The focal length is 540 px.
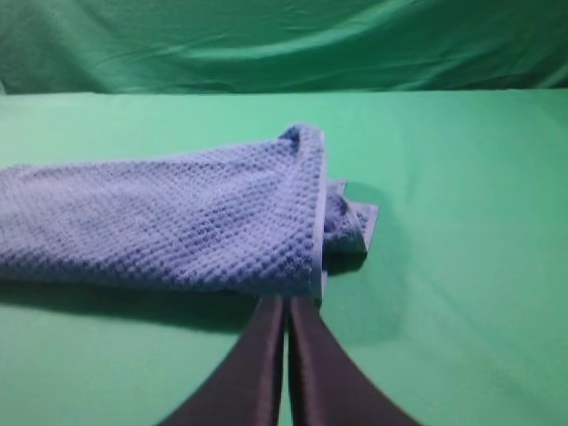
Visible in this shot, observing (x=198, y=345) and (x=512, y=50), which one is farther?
(x=512, y=50)

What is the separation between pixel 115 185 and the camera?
0.483 m

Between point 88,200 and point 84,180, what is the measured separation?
0.057 m

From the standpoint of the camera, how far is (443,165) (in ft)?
1.724

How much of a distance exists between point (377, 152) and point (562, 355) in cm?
28.5

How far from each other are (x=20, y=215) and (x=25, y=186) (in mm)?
65

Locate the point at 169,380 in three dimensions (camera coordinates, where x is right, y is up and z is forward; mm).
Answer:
(-61, -88, 315)

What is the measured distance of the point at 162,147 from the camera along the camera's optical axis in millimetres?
678

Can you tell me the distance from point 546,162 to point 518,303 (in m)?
0.219

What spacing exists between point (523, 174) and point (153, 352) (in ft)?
1.227

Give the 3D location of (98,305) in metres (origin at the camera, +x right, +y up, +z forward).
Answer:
(-0.121, -0.053, 0.374)

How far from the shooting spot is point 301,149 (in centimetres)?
44.9

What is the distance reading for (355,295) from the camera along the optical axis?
0.372 meters

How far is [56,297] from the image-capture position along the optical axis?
0.388 m

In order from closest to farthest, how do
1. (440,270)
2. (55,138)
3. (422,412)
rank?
(422,412) → (440,270) → (55,138)

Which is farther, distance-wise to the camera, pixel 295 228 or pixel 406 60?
pixel 406 60

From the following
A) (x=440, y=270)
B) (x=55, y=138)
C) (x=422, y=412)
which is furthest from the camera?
(x=55, y=138)

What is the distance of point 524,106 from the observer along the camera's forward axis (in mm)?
640

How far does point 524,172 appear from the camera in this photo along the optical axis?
0.509 metres

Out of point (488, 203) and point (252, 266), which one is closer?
point (252, 266)

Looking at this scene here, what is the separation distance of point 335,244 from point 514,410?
0.153 meters

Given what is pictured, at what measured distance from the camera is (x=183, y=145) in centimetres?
68.8

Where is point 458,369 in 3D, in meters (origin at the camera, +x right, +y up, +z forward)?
(0.108, -0.083, 0.319)
